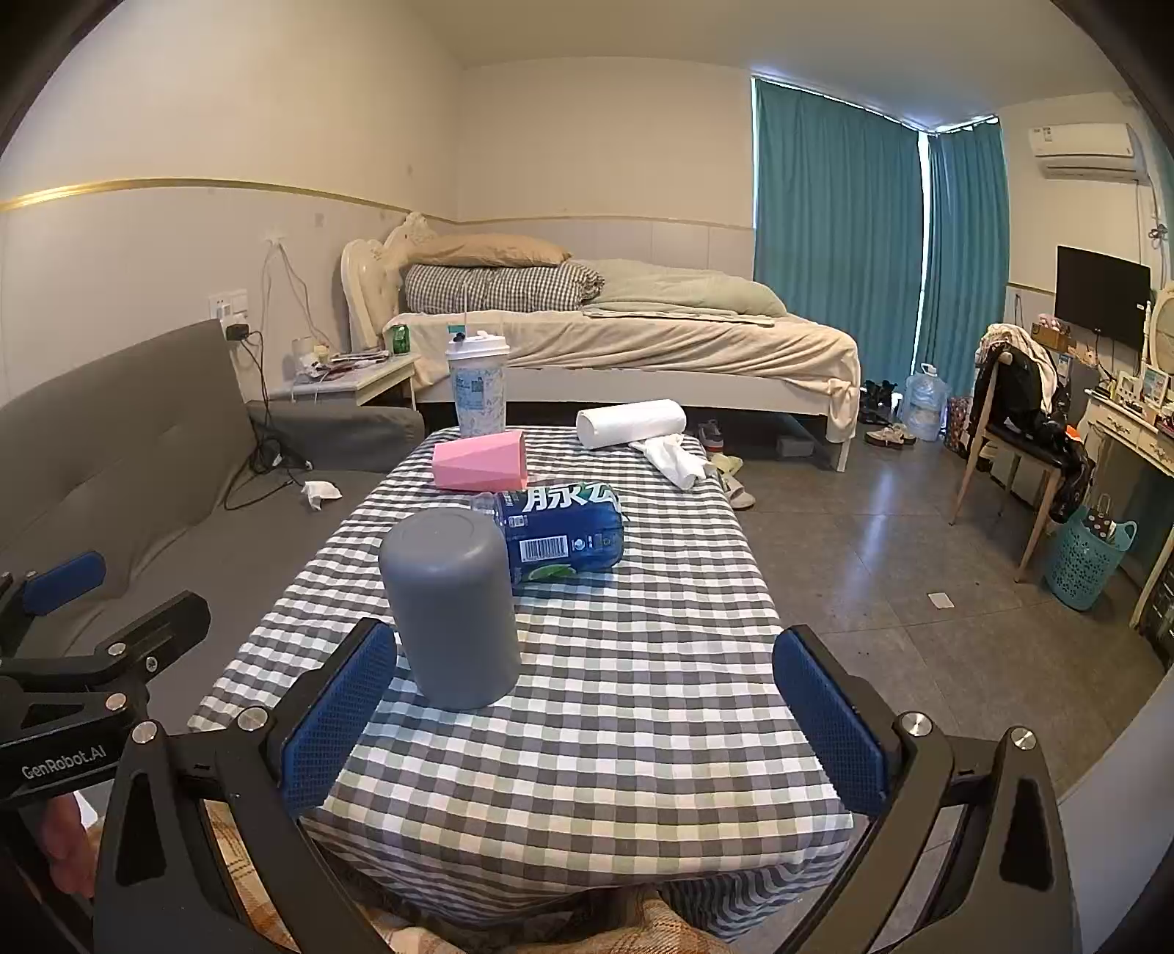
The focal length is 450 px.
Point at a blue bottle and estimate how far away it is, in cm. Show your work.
Pixel: (565, 531)
Edges: (550, 485), (569, 574)
Apparent size = sqrt((569 - 550)^2 + (574 - 485)^2) = 91 px
Real size ≈ 6.8 cm
Distance from the camera = focal length * real size / apparent size = 450 * 6.8 / 91 = 33.6 cm
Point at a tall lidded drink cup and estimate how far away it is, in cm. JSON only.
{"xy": [478, 386], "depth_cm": 55.1}
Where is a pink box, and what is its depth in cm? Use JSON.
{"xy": [481, 459], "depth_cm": 45.2}
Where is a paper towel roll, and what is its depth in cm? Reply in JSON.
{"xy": [630, 424], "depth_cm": 58.4}
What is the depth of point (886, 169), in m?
2.317
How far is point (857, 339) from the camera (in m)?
2.993
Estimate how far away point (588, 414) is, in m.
0.586
